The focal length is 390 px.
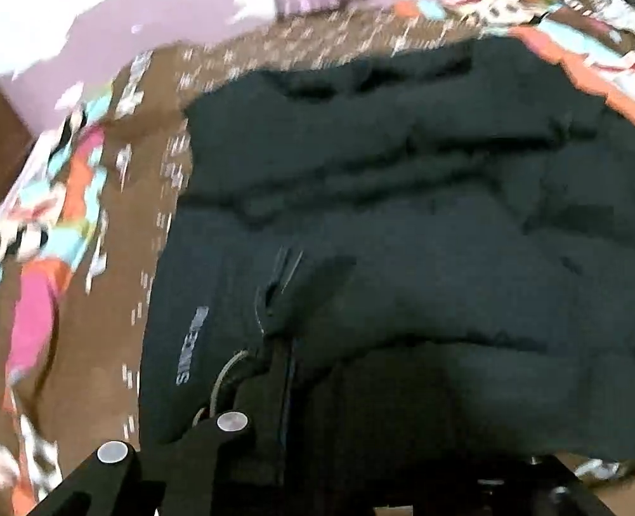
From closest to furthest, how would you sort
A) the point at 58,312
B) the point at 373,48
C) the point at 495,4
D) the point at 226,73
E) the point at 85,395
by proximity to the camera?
1. the point at 85,395
2. the point at 58,312
3. the point at 373,48
4. the point at 226,73
5. the point at 495,4

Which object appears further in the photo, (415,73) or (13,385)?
(415,73)

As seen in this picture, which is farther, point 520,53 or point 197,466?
point 520,53

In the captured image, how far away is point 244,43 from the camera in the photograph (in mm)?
930

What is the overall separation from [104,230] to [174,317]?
285 millimetres

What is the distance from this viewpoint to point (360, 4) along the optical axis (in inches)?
42.65

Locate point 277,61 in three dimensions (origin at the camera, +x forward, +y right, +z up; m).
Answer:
(0.820, -0.093, 0.456)

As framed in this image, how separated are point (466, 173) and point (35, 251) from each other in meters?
0.595

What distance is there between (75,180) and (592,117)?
83.8 cm

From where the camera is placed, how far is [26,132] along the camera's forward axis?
39.65 inches

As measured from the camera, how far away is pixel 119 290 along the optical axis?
1.162ft

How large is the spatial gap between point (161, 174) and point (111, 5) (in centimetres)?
91.0

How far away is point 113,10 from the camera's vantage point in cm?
90.9

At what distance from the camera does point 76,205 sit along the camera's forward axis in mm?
592

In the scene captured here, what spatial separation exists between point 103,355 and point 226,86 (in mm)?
385

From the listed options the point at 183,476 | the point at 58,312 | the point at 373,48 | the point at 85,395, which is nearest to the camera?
the point at 183,476

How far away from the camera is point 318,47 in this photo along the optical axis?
0.833 metres

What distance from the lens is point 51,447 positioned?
0.851 ft

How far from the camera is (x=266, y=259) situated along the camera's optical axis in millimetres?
275

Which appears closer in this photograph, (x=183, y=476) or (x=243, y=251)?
(x=183, y=476)

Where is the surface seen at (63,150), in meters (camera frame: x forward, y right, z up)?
(0.820, -0.653, 0.271)

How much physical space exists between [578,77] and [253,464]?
24.47 inches

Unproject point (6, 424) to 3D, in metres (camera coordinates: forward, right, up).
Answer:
(0.287, -0.330, -0.181)
